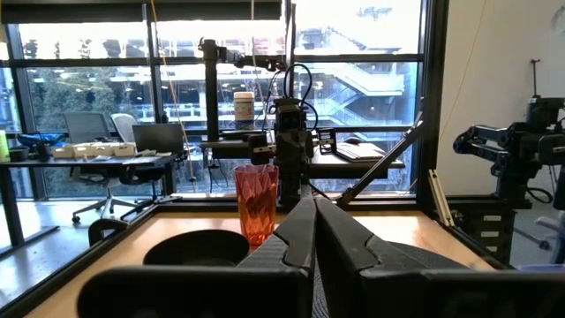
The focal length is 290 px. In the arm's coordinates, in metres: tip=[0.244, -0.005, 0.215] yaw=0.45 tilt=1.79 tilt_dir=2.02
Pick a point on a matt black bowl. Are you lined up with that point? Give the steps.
Matt black bowl: pixel (207, 247)
Where the gripper would land, going straight down: below the image
Gap right in the image: about -0.149 m
Gap up in the image: about 0.376 m
Image right, in the arm's axes = (cos(yaw), sin(yaw)) = (cos(0.45), sin(0.45)) = (0.900, 0.435)
Image up, in the arm's axes = (-sin(yaw), cos(yaw)) = (-0.435, 0.900)
Move = gap right * image right + gap up * image up = -0.149 * (0.900, 0.435) + 0.376 * (-0.435, 0.900) = (-0.298, 0.274) m
New position = tip + move = (0.244, -0.005) + (-0.298, 0.274) = (-0.054, 0.269) m
Length of the move = sqrt((-0.298)^2 + 0.274^2) = 0.405 m
Lined up (within 0.02 m)? 0.405 >= 0.02, so no
